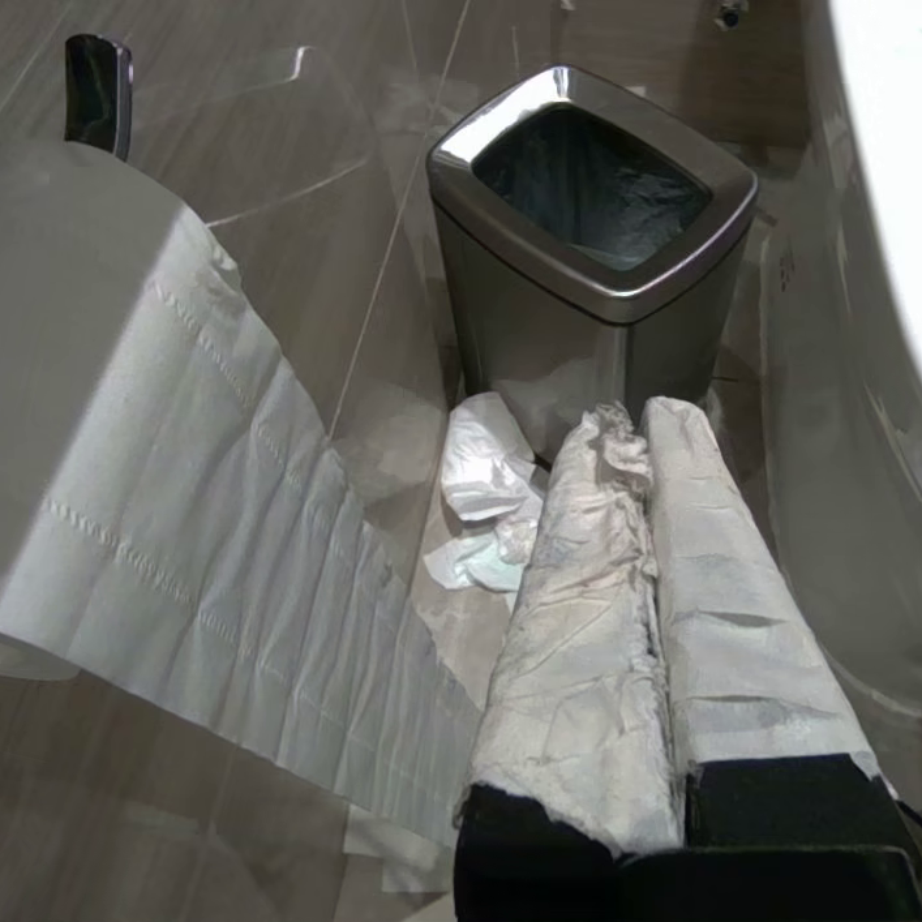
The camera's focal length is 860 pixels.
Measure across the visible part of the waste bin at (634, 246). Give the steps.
Physical size ≈ 24.4 cm
Edge pixels: (448, 280), (750, 226)
Apparent size = √((750 − 448)² + (280 − 226)²) = 307 px
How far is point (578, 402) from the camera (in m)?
0.72
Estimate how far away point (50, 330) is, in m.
0.17
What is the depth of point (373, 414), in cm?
64.4
